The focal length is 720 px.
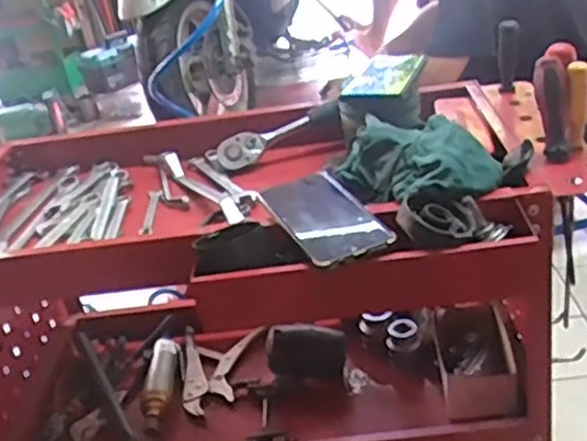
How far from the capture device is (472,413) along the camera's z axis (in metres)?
0.864

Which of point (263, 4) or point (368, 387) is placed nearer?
point (368, 387)

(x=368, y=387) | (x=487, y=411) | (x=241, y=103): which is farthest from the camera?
(x=241, y=103)

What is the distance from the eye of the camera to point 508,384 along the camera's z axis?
0.853m

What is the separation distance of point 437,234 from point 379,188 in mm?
121

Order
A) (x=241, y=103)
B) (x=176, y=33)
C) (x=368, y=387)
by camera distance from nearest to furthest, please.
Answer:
(x=368, y=387)
(x=176, y=33)
(x=241, y=103)

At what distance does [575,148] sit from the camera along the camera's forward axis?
718mm

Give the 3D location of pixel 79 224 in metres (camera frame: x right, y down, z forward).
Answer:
(-0.244, 0.004, 0.839)

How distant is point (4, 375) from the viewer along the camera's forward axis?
936mm

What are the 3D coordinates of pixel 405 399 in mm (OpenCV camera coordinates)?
(156, 248, 998)

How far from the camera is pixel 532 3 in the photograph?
127.7 centimetres

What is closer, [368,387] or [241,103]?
[368,387]

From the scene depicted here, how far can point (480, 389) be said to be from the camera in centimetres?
85.4

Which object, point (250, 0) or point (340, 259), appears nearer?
point (340, 259)

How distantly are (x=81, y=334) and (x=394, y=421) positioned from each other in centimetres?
48.4

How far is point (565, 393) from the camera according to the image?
1.293 m

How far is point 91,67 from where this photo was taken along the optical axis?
271.3 cm

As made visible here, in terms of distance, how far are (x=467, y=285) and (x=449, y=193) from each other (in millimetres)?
147

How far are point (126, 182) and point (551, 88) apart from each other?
525 millimetres

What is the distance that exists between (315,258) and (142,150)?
489 millimetres

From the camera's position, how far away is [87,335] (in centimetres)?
112.7

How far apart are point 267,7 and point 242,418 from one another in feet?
3.354

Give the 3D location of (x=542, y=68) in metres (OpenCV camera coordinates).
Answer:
(0.244, -0.148, 0.699)
